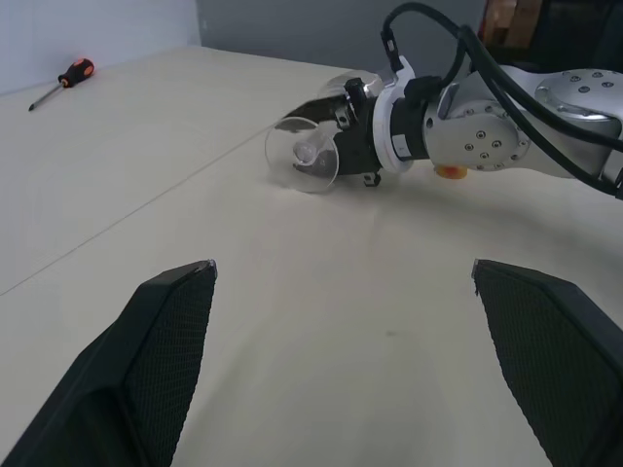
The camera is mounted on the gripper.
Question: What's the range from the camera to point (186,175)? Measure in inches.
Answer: Close to 14.4 in.

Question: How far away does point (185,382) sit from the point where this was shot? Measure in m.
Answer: It's 0.079 m away.

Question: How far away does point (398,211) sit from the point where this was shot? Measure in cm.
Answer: Roughly 31.8 cm.

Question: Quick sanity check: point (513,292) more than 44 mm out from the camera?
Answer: yes

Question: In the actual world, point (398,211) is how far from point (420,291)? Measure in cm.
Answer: It comes to 8.9 cm.

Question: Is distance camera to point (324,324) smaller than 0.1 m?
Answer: no

